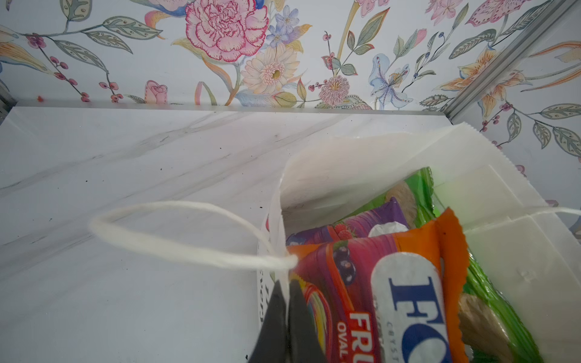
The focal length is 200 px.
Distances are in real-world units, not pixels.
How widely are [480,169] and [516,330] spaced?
107 mm

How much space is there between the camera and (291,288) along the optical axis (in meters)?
0.09

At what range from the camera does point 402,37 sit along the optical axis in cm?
50.2

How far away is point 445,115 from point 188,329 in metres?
0.93

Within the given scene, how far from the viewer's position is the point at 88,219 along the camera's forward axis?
1.043ft

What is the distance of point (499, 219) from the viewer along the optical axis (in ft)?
0.51

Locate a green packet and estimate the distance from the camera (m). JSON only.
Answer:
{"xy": [424, 188], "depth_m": 0.187}

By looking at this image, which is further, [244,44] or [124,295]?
[244,44]

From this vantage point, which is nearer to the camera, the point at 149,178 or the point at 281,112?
the point at 149,178

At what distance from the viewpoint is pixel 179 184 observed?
1.237ft

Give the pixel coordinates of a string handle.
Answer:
(175, 245)

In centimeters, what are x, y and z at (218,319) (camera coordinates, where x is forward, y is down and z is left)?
(28.6, 18.8, 9.7)

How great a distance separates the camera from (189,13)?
0.37m

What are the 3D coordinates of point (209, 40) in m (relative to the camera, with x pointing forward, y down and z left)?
(0.415, -0.260, 0.160)

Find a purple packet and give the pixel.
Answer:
[361,222]

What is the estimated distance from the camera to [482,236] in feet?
0.54

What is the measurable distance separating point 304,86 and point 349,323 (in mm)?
532

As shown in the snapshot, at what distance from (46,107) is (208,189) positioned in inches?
14.39

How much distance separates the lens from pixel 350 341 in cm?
10.6

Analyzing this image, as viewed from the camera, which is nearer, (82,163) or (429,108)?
(82,163)
